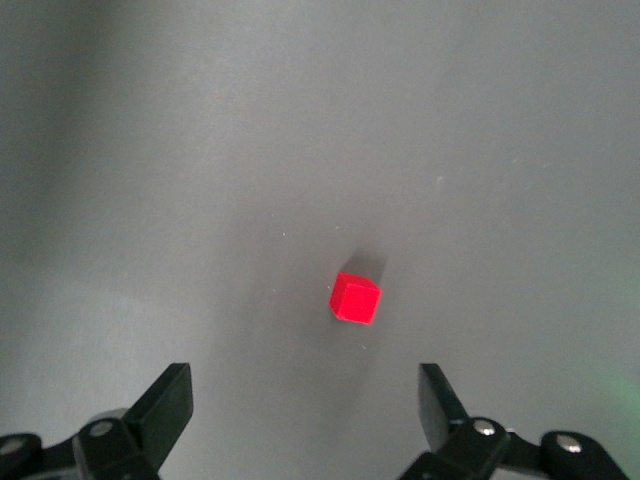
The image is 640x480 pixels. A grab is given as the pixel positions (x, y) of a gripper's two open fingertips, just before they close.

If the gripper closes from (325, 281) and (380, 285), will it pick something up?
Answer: Yes

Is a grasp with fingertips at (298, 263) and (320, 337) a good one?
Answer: No

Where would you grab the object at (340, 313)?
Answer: [[338, 256], [360, 328]]

